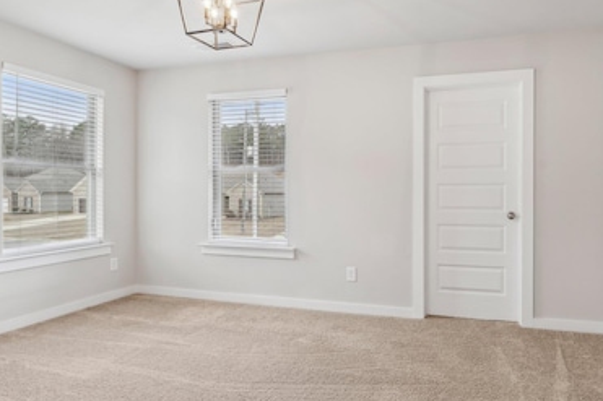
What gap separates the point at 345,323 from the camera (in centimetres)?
377

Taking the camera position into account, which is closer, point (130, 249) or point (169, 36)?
point (169, 36)

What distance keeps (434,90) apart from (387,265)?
5.47ft

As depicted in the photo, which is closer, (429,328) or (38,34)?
(429,328)

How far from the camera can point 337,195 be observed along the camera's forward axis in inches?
164

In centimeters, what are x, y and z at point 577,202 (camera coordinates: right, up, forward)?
(227, -1, 323)

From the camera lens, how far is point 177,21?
363cm

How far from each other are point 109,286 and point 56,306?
1.93 feet

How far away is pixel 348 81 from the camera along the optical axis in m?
4.08

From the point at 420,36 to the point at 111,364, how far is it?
11.2 ft

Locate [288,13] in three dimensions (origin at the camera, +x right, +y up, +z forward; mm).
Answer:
(-68, 1408, 3304)

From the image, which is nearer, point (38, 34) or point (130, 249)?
point (38, 34)

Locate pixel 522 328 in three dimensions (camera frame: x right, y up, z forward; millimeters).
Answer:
(1859, -1075, 3369)

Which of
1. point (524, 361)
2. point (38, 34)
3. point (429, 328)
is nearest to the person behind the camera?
point (524, 361)

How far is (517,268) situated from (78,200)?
13.8 feet

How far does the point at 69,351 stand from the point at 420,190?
2.97m

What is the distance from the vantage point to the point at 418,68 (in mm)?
3801

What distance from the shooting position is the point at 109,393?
269 cm

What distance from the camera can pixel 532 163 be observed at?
132 inches

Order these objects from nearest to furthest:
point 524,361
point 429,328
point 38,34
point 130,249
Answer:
point 524,361 < point 429,328 < point 38,34 < point 130,249

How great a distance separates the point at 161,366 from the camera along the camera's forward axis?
3.06 m

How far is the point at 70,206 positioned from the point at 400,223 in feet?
10.4

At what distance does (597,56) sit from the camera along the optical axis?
3.15 m
